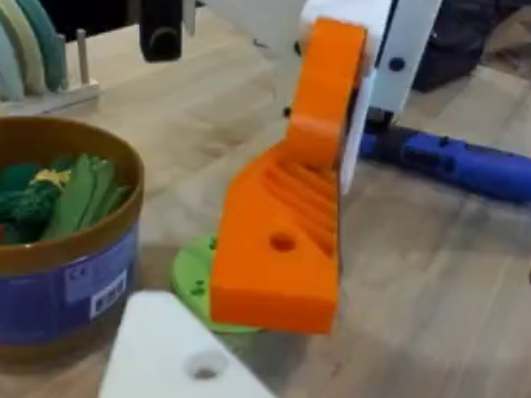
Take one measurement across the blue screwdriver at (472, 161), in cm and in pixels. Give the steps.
True size ≈ 4.3 cm
Endpoints: (466, 187), (476, 145)
Size in the image = √((476 - 466)² + (187 - 145)²) = 43 px
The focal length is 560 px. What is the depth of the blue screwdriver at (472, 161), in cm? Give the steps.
Distance = focal length × true size / size in the image = 560 × 4.3 / 43 = 56.0 cm
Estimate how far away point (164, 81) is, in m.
0.690
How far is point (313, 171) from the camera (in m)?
0.204
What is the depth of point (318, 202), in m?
0.191
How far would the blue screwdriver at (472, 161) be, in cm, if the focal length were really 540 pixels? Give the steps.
Distance = focal length × true size / size in the image = 540 × 4.3 / 43 = 54.0 cm
